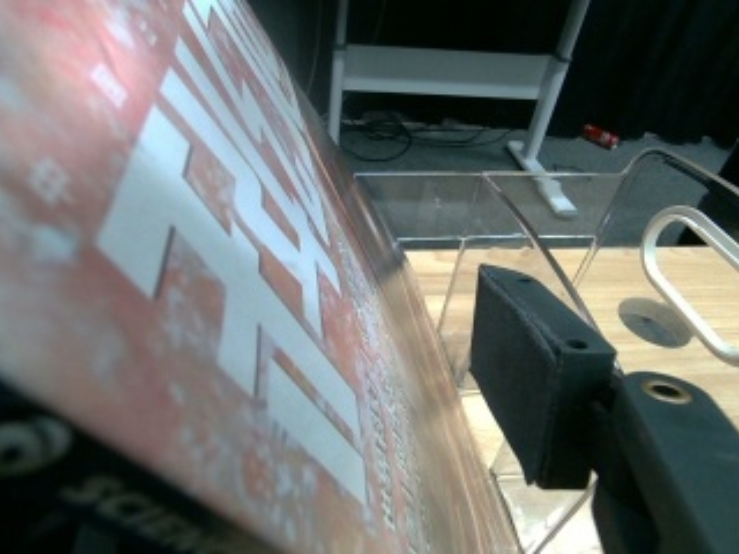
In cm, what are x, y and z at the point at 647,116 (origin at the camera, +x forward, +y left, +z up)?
(222.5, -118.6, 68.8)

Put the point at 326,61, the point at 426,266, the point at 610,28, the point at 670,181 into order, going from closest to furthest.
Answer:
the point at 670,181 < the point at 426,266 < the point at 326,61 < the point at 610,28

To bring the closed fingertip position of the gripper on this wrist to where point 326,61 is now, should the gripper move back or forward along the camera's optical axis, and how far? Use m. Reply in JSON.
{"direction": "forward", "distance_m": 1.595}

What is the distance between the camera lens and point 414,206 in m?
0.259

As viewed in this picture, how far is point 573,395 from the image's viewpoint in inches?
3.16

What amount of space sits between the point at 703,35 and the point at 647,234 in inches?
90.24

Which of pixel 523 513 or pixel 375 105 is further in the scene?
pixel 375 105

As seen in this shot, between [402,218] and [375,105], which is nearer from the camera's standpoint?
[402,218]

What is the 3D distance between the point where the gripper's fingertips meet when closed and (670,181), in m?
0.204

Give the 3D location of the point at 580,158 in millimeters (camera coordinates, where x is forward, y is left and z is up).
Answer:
(2077, -845, 479)

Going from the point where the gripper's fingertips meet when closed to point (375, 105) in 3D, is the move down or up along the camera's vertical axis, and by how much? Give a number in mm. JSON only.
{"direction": "up", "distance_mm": 714}

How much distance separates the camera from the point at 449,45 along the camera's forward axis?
1757 millimetres

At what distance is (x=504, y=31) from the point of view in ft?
5.709

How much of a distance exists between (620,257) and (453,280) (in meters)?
0.089

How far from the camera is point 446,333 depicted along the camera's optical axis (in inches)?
12.29

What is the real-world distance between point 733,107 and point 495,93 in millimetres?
1188

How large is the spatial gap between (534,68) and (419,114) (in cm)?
50.3

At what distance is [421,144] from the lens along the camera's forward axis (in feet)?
6.500

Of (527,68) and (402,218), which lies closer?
(402,218)

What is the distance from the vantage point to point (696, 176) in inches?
9.11

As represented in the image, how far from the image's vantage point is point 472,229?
269mm

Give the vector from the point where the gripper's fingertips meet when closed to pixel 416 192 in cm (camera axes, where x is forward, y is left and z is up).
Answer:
(14.1, -2.2, 5.0)

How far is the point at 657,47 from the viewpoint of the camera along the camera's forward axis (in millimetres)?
2027

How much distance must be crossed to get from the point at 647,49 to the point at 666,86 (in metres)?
0.204

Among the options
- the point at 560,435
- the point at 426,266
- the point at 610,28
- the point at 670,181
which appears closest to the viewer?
the point at 560,435

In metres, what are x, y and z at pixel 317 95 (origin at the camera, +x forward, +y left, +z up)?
(1.793, 0.190, 0.652)

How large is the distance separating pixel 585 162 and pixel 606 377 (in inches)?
86.32
